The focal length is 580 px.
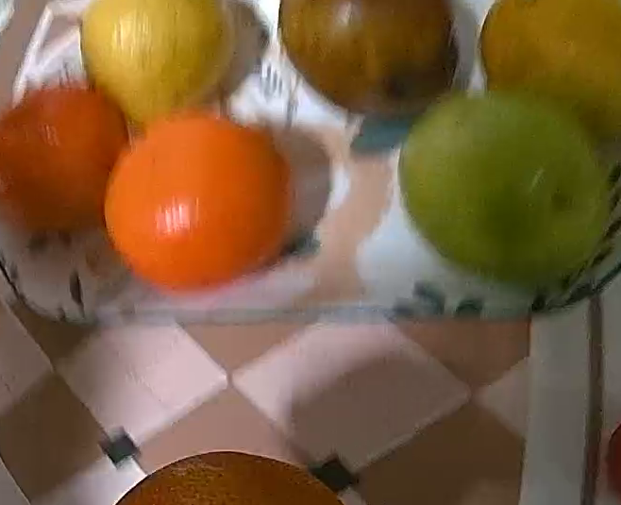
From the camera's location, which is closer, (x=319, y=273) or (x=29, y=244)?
(x=319, y=273)

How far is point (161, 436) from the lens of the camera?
0.644 ft

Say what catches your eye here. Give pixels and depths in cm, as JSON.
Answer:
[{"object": "brown fruit", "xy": [368, 26], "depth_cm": 16.7}, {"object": "green apple", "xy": [504, 194], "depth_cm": 13.4}, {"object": "yellow-orange fruit", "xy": [565, 53], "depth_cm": 14.4}, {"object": "yellow lemon", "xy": [152, 40], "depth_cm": 19.4}]

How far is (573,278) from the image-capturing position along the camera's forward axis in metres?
0.153

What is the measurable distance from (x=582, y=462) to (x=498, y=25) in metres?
0.132

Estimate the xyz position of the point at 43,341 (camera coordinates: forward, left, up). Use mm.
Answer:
(228, 113, -35)

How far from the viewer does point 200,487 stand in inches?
3.61

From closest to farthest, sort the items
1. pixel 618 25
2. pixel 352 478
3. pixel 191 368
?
pixel 618 25
pixel 352 478
pixel 191 368

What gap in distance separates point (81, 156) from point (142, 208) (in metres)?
0.049

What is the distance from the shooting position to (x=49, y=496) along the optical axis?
20.0 cm

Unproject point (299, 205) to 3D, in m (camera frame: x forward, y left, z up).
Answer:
(0.207, 0.004, 0.017)

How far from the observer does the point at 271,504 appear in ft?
0.297

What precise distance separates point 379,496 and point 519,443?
0.047 m

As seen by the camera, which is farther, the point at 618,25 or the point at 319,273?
the point at 319,273

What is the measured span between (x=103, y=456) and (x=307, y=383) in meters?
0.084

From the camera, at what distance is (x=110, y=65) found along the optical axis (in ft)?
0.660

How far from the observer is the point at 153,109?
0.211 meters

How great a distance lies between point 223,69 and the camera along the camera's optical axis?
0.705 ft
